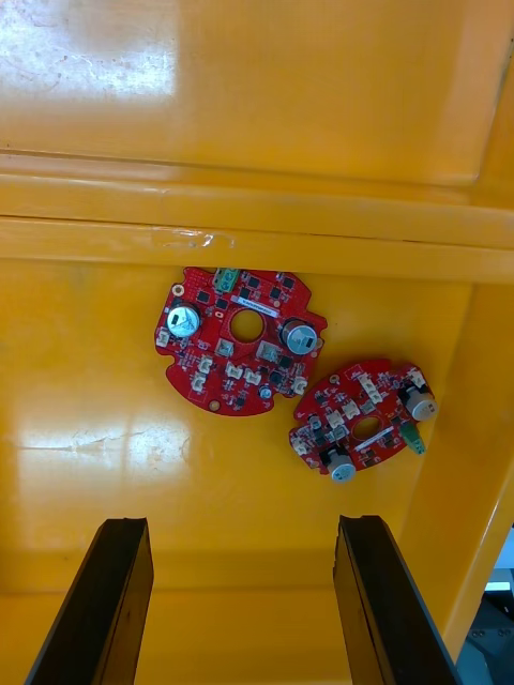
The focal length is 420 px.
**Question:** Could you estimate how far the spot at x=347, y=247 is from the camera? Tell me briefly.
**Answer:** Approximately 16.4 cm.

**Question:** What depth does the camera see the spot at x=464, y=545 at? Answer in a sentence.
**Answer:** That's 24.9 cm.

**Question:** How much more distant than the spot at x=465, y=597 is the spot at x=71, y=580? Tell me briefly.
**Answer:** 4.8 cm behind.

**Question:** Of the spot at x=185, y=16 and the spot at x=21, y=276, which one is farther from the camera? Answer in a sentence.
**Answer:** The spot at x=21, y=276 is deeper.

